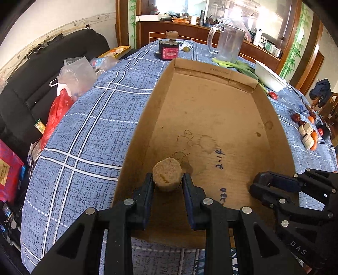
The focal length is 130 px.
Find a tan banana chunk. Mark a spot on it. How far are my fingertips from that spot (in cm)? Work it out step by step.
Where the fingertips would meet: pixel (168, 176), depth ~ 13.1 cm
Tan banana chunk: pixel (166, 174), depth ~ 10.5 cm
Ahead = object depth - fingertip depth = 10.5 - 13.1 = -2.6 cm
Right of the fingertips ~ -0.1 cm
Down from the fingertips ~ -0.8 cm
Straight-line distance = sqrt(ahead**2 + right**2 + down**2) = sqrt((-2.6)**2 + (-0.1)**2 + (-0.8)**2) = 2.7 cm
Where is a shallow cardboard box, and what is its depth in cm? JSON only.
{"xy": [211, 101], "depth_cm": 21.3}
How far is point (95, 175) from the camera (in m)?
0.13
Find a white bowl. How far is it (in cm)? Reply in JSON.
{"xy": [270, 78], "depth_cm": 26.6}
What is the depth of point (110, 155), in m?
0.15
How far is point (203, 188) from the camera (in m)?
0.13
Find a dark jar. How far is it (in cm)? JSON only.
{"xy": [169, 49], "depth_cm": 28.4}
